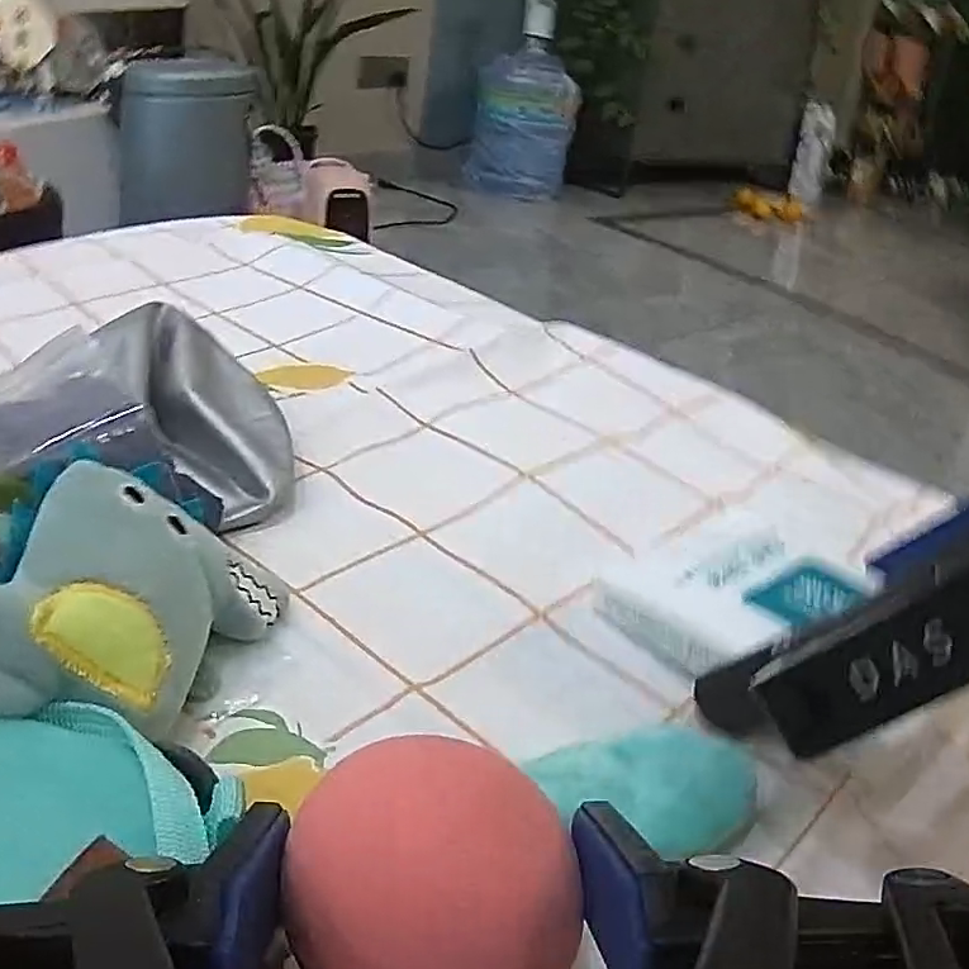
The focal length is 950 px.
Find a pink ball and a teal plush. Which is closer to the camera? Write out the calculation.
Pink ball: pixel (433, 901), depth: about 11.9 cm
Teal plush: pixel (679, 785), depth: about 19.4 cm
Compare the depths: 11.9 < 19.4
Closer to the camera: pink ball
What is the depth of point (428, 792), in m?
0.127
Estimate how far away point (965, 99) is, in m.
4.186
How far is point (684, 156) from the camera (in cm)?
270.6
